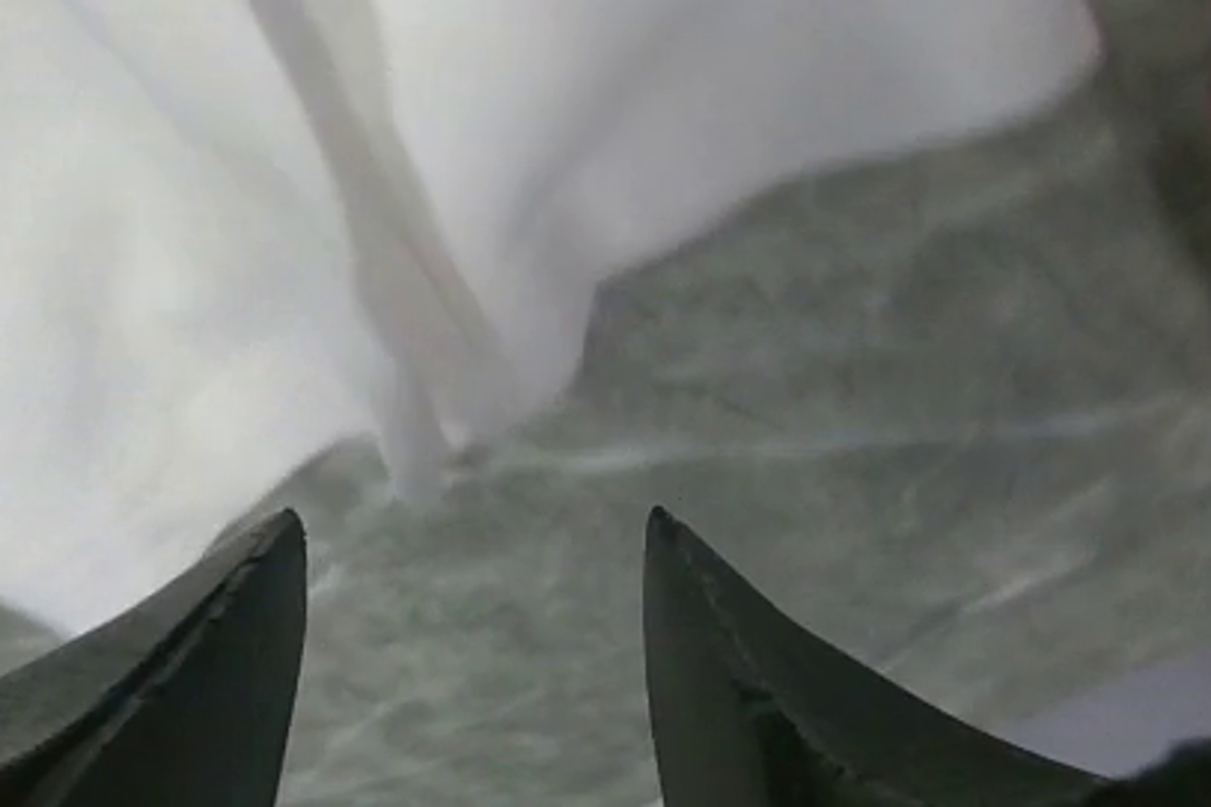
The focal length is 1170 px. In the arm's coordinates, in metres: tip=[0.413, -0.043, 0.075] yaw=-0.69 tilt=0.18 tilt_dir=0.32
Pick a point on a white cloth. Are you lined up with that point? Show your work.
White cloth: at (93, 105)
Spot straight below the gripper: (450, 292)
Error right in the image: about -0.049 m
Error up in the image: about 0.035 m
Image right, in the arm's axes = (cos(yaw), sin(yaw)) = (cos(-0.69), sin(-0.69)) = (0.771, -0.637)
Image up, in the arm's axes = (-sin(yaw), cos(yaw)) = (0.637, 0.771)
Move = error right * image right + error up * image up = -0.049 * (0.771, -0.637) + 0.035 * (0.637, 0.771) = (-0.015, 0.058) m
Target = tip + move = (0.413, -0.043) + (-0.015, 0.058) = (0.398, 0.015) m
Distance to move = sqrt((-0.015)^2 + 0.058^2) = 0.060 m
Lined up (within 0.02 m)? 0.060 >= 0.02, so no
